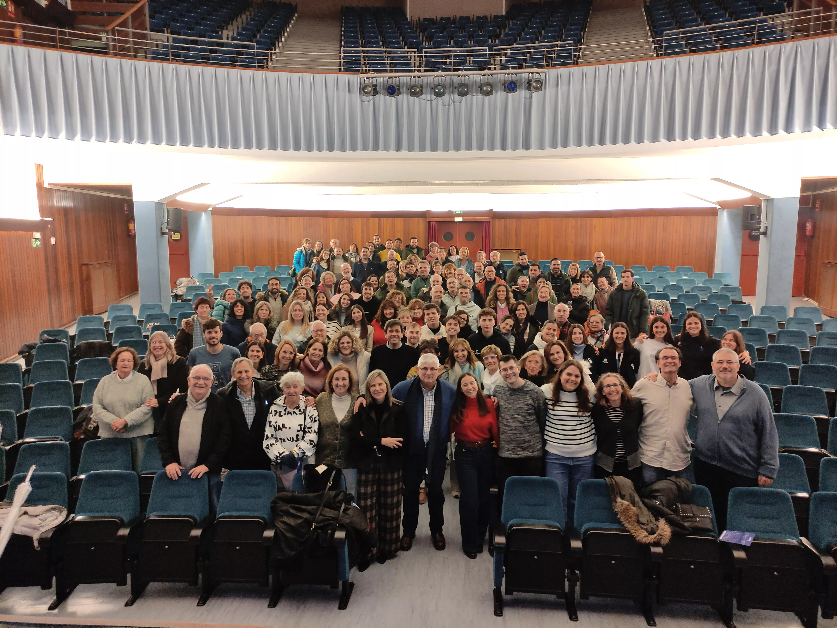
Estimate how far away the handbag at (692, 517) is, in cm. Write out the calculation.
Edges: (672, 509), (710, 511)
True size ≈ 28.3 cm
Size in the image = √((710 - 672)² + (511 - 509)²) = 38 px
Focal length ≈ 600 px
Depth = focal length × true size / size in the image = 600 × 28.3 / 38 = 446.8 cm
